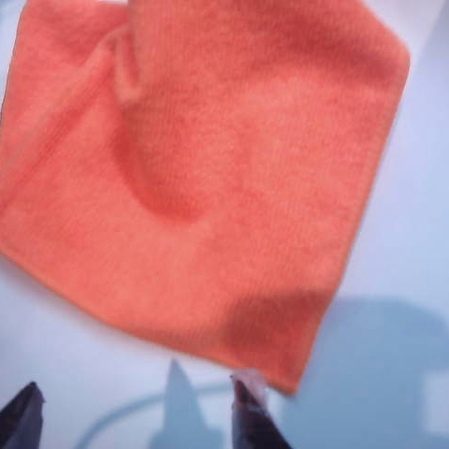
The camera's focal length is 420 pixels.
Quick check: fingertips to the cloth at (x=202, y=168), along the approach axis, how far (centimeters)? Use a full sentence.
Ignoring sideways offset, the cloth at (x=202, y=168) is ahead of the fingertips along the gripper's axis by 9.9 centimeters.
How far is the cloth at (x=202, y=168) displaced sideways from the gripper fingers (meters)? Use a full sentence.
The arm's lateral step to align the jaws with the cloth at (x=202, y=168) is 0.016 meters to the right.
